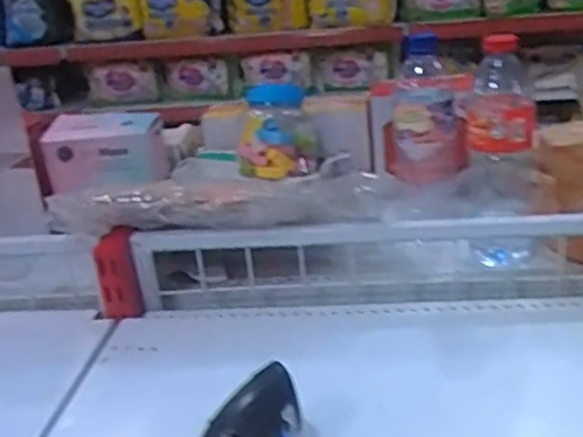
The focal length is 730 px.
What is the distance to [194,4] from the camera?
1.770 m

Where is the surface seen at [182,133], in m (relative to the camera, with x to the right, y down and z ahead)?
(-0.150, -0.117, 1.021)

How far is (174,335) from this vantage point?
688 millimetres

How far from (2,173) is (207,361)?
0.413m

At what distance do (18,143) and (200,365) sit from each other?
1.535ft

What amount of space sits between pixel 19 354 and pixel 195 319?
0.164 metres

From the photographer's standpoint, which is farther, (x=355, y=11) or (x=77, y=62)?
(x=77, y=62)

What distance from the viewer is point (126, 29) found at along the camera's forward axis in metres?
1.887

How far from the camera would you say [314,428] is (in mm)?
541

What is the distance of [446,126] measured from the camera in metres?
0.762

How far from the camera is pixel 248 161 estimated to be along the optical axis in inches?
34.24

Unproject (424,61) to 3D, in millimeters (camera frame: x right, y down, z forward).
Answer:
(138, -163, 752)

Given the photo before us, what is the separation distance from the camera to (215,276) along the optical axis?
0.783m

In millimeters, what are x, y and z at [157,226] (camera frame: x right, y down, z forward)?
(-131, 7, 718)

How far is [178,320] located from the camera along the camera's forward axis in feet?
2.344

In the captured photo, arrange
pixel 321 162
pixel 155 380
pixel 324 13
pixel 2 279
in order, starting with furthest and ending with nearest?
pixel 324 13 → pixel 321 162 → pixel 2 279 → pixel 155 380

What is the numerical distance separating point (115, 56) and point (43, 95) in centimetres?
24.8

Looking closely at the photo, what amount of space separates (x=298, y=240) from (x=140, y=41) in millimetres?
1358

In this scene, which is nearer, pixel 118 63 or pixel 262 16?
pixel 262 16

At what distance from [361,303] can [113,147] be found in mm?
365

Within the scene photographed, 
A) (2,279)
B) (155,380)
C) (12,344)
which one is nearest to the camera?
(155,380)

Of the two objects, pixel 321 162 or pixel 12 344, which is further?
pixel 321 162

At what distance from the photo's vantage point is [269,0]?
5.812ft
